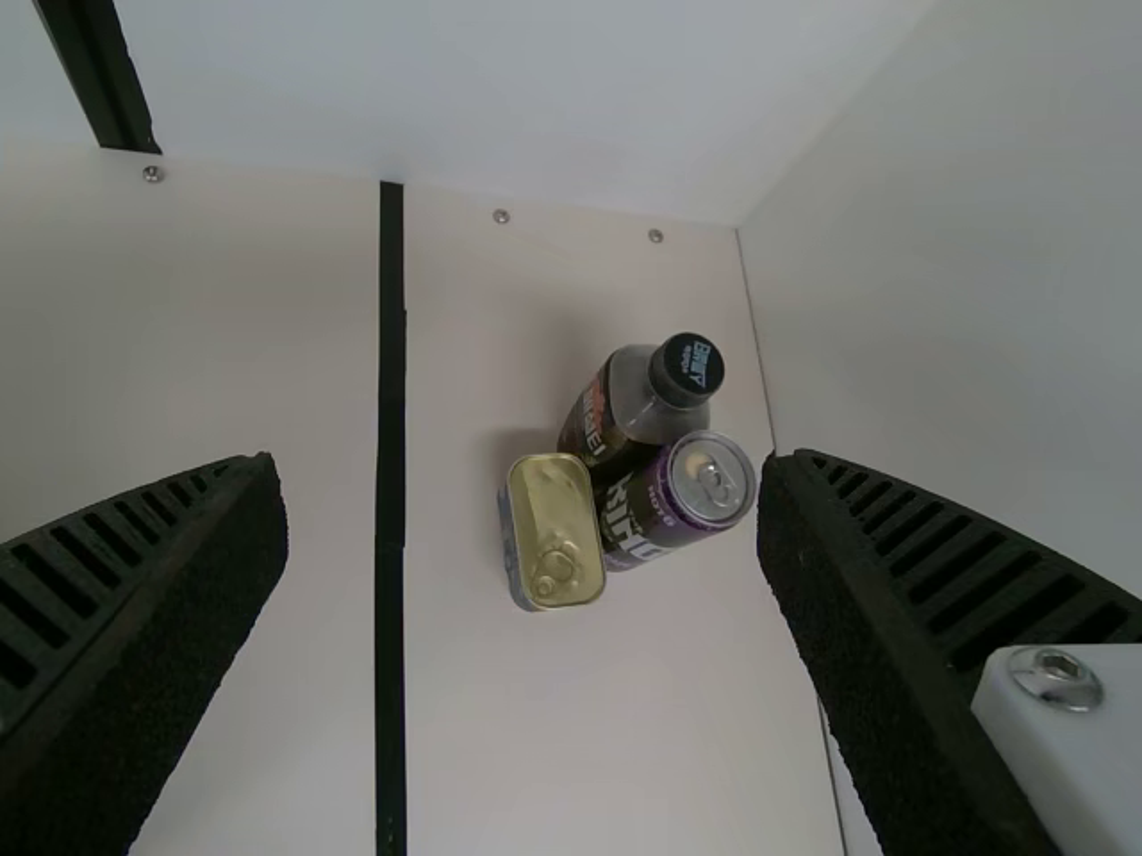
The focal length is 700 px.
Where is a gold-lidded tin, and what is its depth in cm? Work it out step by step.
Pixel: (548, 530)
Edges: (542, 455), (559, 606)
Size in pixels = √((559 - 542)² + (606 - 455)²) = 152 px
Real size ≈ 9.7 cm
Depth = focal length · real size / size in pixels = 700 · 9.7 / 152 = 44.7 cm
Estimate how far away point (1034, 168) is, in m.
0.372
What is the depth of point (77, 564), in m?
0.074
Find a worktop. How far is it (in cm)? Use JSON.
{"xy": [589, 714], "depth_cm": 46.5}
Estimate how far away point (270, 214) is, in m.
0.517
